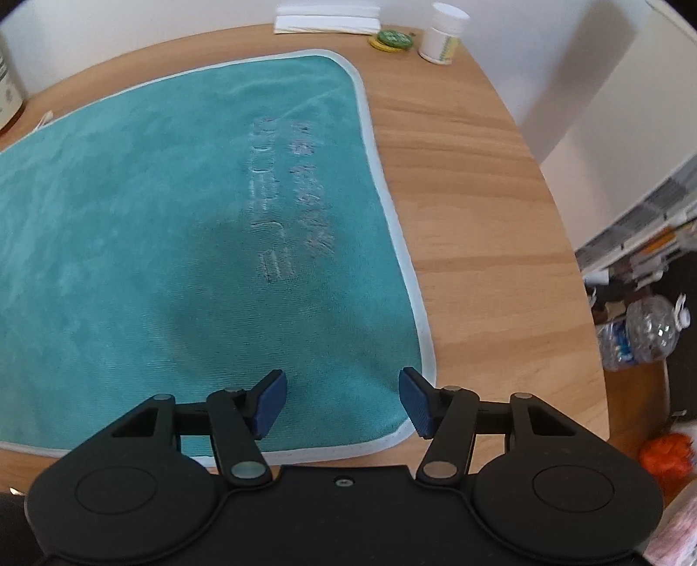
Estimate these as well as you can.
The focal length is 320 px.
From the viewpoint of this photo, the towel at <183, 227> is 18.2 centimeters away.
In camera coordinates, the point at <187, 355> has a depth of 16.0 centimeters.
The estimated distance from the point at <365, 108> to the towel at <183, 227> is 16.0 centimeters.
